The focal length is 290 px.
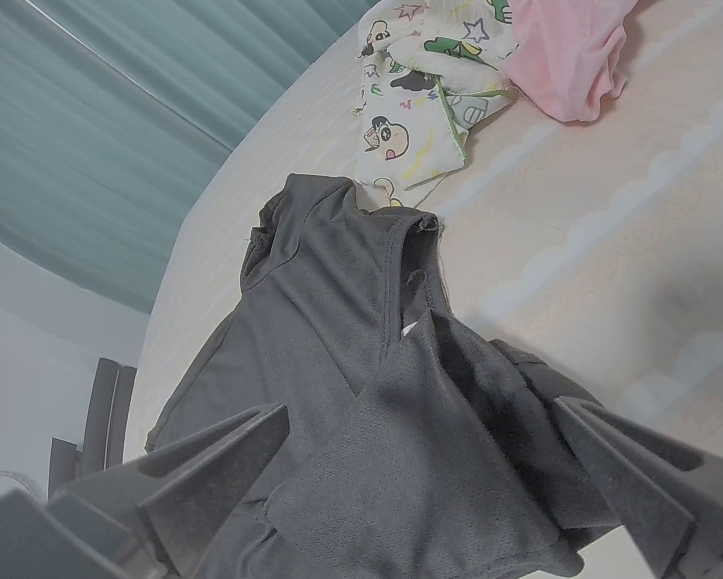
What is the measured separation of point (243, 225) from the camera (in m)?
0.489

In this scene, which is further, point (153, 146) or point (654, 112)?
point (153, 146)

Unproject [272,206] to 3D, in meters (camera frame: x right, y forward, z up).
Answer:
(-0.118, 0.370, 0.106)

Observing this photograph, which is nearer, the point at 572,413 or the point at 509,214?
the point at 572,413

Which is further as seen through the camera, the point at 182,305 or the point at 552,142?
the point at 182,305

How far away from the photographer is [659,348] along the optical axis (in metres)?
0.078

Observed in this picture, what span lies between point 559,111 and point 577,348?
0.461 ft

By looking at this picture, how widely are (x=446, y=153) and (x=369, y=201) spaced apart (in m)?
0.087

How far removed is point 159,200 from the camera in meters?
1.634

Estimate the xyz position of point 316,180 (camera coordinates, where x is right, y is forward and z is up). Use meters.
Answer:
(-0.055, 0.330, 0.126)

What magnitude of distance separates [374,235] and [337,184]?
4.36 inches

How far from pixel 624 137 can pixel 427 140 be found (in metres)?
0.127

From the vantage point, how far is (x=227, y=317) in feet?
1.160

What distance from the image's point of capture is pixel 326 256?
221mm

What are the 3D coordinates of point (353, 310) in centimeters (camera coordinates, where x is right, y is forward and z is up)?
(-0.5, 19.2, -1.4)

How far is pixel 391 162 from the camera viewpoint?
0.205 meters

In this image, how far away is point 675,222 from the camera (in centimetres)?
8.2

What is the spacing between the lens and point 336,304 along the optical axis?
212 mm

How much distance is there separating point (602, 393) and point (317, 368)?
0.173m

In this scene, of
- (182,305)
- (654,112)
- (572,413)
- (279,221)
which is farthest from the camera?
(182,305)

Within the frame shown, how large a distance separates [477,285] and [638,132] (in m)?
0.131

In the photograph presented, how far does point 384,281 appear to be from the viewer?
0.168 meters

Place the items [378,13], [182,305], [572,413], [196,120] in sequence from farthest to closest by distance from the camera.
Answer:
1. [196,120]
2. [182,305]
3. [378,13]
4. [572,413]
